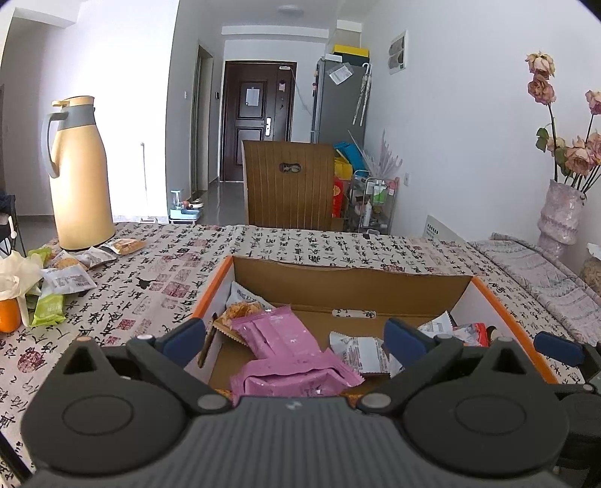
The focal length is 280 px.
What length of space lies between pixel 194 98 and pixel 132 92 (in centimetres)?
102.3

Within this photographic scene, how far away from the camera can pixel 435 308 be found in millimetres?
348

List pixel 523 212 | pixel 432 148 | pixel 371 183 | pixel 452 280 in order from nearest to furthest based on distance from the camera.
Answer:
pixel 452 280
pixel 523 212
pixel 432 148
pixel 371 183

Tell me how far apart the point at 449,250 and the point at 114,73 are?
304.3 centimetres

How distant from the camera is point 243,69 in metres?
3.828

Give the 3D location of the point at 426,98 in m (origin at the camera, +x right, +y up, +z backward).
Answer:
(0.823, 0.961, -1.432)

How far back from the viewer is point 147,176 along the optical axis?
7.850ft

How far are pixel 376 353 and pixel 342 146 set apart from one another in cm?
261.3

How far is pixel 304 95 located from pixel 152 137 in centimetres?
276.1

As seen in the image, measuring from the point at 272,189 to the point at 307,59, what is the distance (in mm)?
3944

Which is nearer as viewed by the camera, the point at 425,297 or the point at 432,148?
the point at 425,297

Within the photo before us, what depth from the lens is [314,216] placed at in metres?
1.184

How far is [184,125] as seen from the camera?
2766mm

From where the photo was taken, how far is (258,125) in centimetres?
425.9

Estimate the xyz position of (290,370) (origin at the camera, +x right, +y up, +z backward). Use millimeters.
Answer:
(-4, -85, -187)

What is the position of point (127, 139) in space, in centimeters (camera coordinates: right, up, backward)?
(-162.2, 107.8, -221.0)

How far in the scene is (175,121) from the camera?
8.089ft

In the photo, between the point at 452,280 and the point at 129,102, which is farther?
the point at 129,102

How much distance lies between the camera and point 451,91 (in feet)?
3.783

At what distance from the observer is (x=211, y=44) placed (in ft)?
9.932

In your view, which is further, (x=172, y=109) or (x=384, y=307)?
(x=172, y=109)

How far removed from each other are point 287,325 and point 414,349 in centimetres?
19.2

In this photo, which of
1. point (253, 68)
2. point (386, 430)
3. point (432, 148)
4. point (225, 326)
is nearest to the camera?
point (386, 430)
